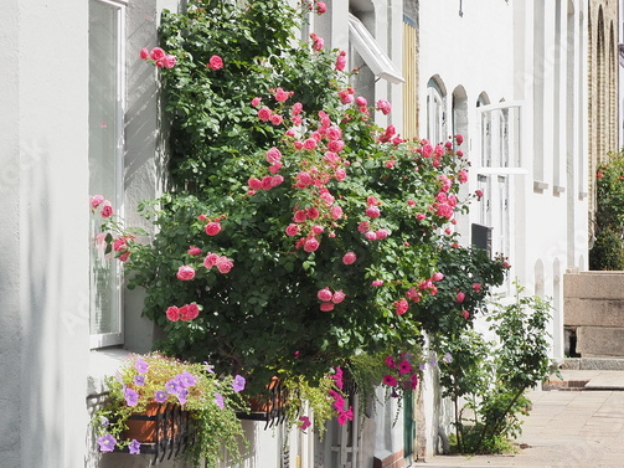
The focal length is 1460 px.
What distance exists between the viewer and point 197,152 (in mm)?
7769

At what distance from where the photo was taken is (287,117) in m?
8.06

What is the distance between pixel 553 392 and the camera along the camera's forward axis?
845 inches

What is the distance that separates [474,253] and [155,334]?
15.6ft

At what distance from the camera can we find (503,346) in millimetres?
15596

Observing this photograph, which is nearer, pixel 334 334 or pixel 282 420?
pixel 334 334

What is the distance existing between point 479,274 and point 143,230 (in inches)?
190

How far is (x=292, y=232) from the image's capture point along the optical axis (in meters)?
6.86

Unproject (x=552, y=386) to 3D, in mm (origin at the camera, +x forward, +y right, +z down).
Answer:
(22046, 3624, 2302)

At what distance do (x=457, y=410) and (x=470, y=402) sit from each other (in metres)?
0.31

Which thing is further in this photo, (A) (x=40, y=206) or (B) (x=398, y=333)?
(B) (x=398, y=333)

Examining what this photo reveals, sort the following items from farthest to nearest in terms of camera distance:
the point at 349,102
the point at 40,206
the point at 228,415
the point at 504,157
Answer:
the point at 504,157
the point at 349,102
the point at 228,415
the point at 40,206

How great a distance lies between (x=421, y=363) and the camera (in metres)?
10.2

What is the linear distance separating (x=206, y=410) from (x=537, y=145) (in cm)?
1621

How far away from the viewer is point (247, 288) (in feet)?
23.5

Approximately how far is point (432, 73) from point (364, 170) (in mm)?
7077

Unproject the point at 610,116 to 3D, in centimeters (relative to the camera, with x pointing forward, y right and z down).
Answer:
(3195, 644, -253)

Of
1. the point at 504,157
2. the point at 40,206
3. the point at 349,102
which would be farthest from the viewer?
the point at 504,157

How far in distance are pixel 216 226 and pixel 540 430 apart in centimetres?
1098

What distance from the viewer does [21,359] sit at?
5694mm

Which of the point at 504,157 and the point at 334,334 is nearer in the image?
the point at 334,334

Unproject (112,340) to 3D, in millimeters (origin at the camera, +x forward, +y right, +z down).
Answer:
(7369, -1017, 542)

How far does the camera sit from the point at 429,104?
14.8 metres
